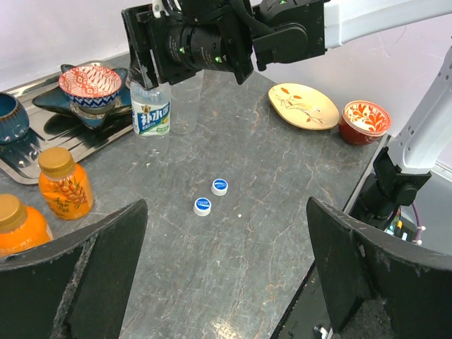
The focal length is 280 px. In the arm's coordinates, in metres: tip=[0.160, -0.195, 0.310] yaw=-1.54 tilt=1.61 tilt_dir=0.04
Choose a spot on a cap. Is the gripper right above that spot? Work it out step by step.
Cap: pixel (201, 207)
Where the gripper would land: (186, 332)
Gap right in the image ≈ 0.005 m
Gap up in the image ≈ 0.190 m
Image right, in the arm's axes = (cos(yaw), sin(yaw)) = (cos(-1.54), sin(-1.54)) = (0.031, -1.000)
Image up, in the arm's axes = (-sin(yaw), cos(yaw)) = (1.000, 0.031)
Move = gap right × image right + gap up × image up = 0.005 × (0.031, -1.000) + 0.190 × (1.000, 0.031) = (0.190, 0.001) m
Target = tip + move = (0.160, -0.195) + (0.190, 0.001) = (0.350, -0.194) m
Length of the move = √(0.190² + 0.001²) = 0.190 m
Lined up (within 0.02 m)? 0.190 ≥ 0.02, so no
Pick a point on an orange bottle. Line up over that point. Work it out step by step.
Orange bottle: pixel (65, 187)
Where the gripper would land: (186, 332)
Gap right in the image ≈ -0.191 m
Gap up in the image ≈ 0.153 m
Image right, in the arm's axes = (cos(yaw), sin(yaw)) = (cos(-1.54), sin(-1.54)) = (0.031, -1.000)
Image up, in the arm's axes = (-sin(yaw), cos(yaw)) = (1.000, 0.031)
Move = gap right × image right + gap up × image up = -0.191 × (0.031, -1.000) + 0.153 × (1.000, 0.031) = (0.147, 0.196) m
Target = tip + move = (0.160, -0.195) + (0.147, 0.196) = (0.307, 0.001) m
Length of the move = √(0.147² + 0.196²) = 0.245 m
Lined up already (within 0.02 m)? 0.245 ≥ 0.02, so no
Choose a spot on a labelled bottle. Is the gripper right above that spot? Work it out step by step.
Labelled bottle: pixel (151, 105)
Where the gripper would land: (186, 332)
Gap right in the image ≈ -0.098 m
Gap up in the image ≈ 0.294 m
Image right, in the arm's axes = (cos(yaw), sin(yaw)) = (cos(-1.54), sin(-1.54)) = (0.031, -1.000)
Image up, in the arm's axes = (-sin(yaw), cos(yaw)) = (1.000, 0.031)
Move = gap right × image right + gap up × image up = -0.098 × (0.031, -1.000) + 0.294 × (1.000, 0.031) = (0.291, 0.107) m
Target = tip + move = (0.160, -0.195) + (0.291, 0.107) = (0.451, -0.088) m
Length of the move = √(0.291² + 0.107²) = 0.310 m
Lined up (within 0.02 m)? 0.310 ≥ 0.02, so no
